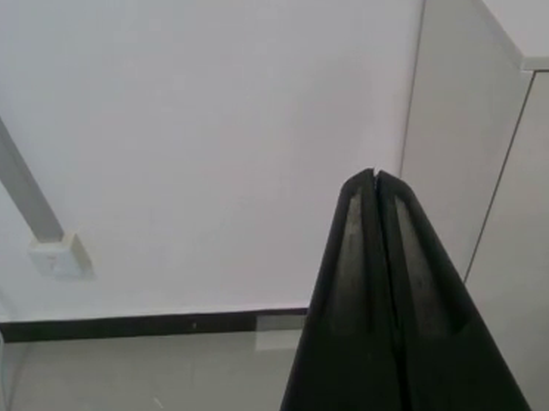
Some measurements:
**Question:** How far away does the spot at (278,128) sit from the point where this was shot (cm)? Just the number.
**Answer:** 70.3

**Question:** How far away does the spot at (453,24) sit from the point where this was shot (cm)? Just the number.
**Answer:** 43.3

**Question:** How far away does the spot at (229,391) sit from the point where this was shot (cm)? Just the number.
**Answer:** 99.3

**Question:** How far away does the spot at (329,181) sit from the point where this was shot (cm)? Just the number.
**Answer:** 76.7

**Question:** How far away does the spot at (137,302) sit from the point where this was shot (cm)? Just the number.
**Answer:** 101.6

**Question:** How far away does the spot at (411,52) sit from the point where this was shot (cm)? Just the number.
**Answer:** 60.8

